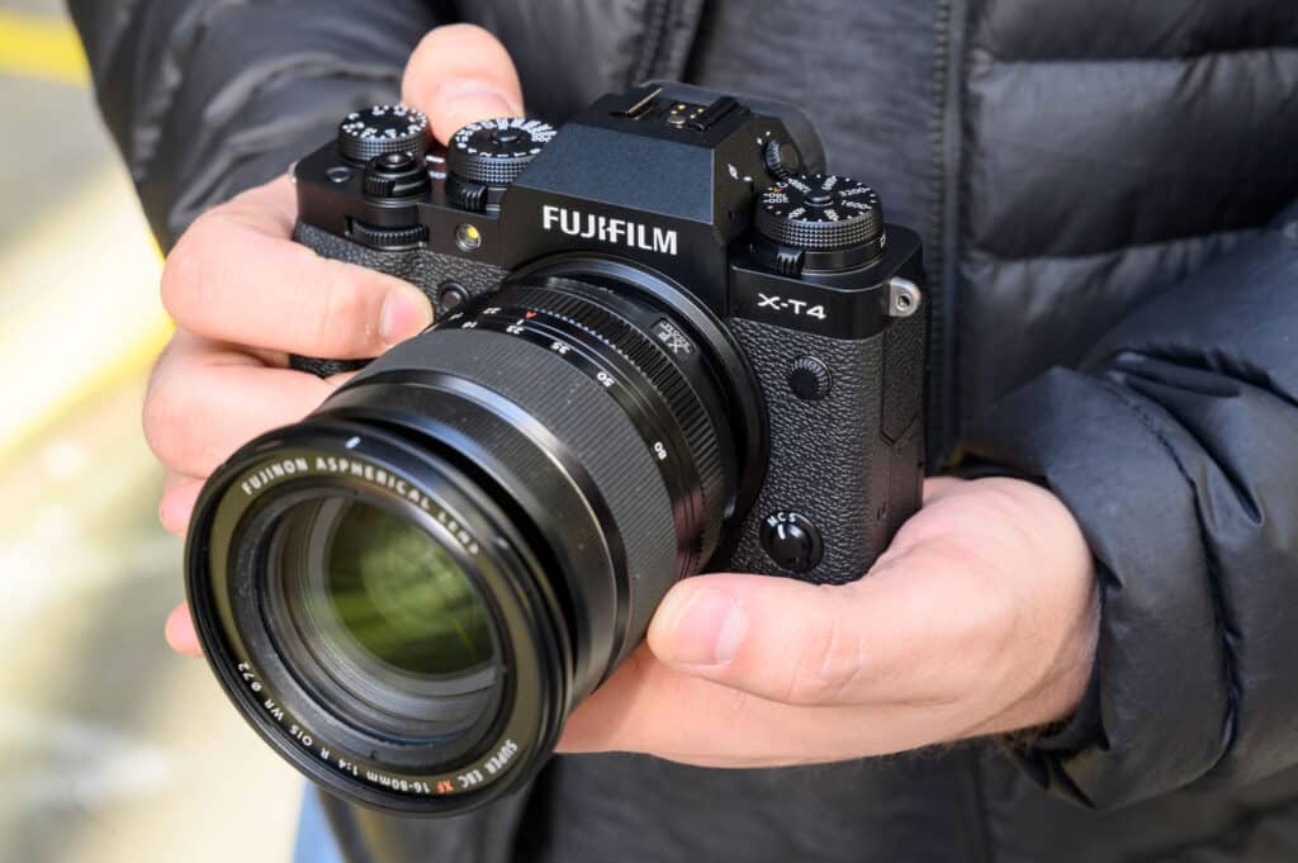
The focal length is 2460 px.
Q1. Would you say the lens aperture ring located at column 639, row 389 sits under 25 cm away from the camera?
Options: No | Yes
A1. No

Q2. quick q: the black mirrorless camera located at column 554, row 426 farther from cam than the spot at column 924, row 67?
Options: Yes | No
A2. No

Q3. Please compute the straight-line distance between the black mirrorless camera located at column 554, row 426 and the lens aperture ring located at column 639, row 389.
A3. 2.9 cm

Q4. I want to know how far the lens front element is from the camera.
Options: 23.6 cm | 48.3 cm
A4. 48.3 cm

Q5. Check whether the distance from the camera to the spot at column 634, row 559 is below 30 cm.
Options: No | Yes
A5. No

